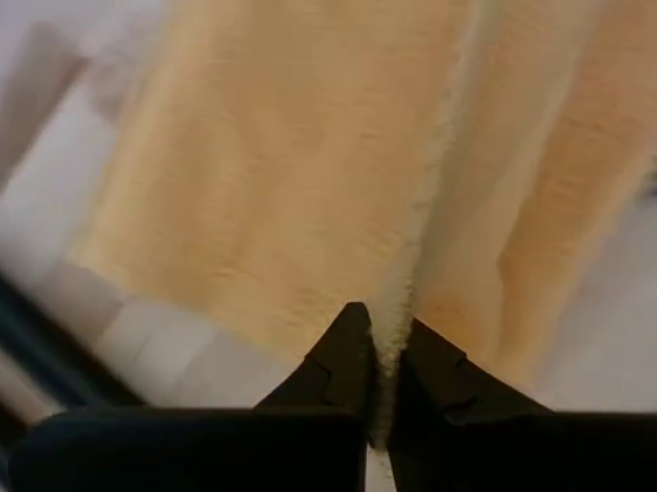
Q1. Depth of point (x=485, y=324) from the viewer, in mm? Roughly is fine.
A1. 193

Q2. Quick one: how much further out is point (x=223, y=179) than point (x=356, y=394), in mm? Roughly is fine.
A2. 142

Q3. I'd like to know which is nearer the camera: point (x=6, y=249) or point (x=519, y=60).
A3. point (x=519, y=60)

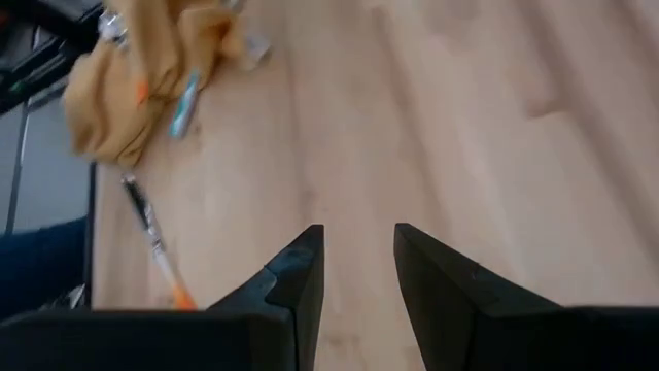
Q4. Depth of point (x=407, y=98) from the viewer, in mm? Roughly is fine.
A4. 281

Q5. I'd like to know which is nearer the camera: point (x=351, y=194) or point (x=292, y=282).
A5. point (x=292, y=282)

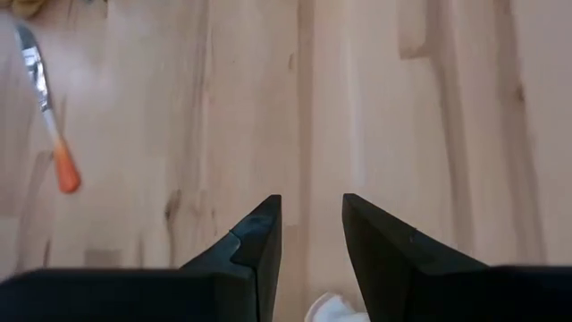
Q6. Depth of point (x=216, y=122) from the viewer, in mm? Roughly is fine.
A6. 270

